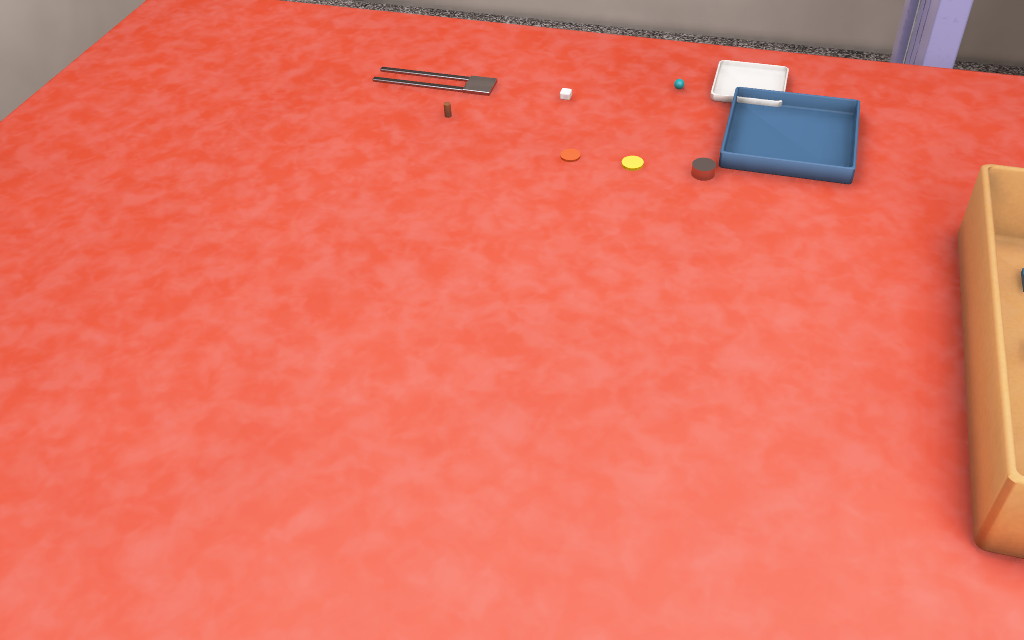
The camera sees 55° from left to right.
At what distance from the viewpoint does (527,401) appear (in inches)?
46.55

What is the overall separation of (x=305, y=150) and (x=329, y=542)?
0.765 m

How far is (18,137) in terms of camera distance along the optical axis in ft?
5.441

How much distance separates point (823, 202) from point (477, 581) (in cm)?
79.4

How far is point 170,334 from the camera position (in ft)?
4.240

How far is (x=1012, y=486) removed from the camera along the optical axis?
933mm

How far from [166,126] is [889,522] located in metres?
1.293

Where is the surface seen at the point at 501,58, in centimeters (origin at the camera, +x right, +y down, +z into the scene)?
(-1.9, -47.9, 178.8)

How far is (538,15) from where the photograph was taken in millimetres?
3418

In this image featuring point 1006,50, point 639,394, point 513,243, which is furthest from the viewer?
point 1006,50

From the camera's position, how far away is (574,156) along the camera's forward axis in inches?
60.85

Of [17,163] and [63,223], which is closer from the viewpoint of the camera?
[63,223]

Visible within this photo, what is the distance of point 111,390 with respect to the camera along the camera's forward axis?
1.223 m

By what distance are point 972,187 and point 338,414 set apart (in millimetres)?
986

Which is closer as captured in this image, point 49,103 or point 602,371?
point 602,371

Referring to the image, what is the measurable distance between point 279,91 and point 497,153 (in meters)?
0.446

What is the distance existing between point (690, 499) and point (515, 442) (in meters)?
0.210

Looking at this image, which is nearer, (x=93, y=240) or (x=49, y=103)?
(x=93, y=240)

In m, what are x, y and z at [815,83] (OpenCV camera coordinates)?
(0.523, -0.407, 1.683)

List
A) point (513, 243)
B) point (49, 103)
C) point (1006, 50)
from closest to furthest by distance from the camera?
point (513, 243) < point (49, 103) < point (1006, 50)

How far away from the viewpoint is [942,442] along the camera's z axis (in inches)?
43.81

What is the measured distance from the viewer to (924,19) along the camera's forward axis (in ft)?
7.259

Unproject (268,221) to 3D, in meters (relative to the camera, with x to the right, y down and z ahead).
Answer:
(-0.364, -0.147, 1.462)
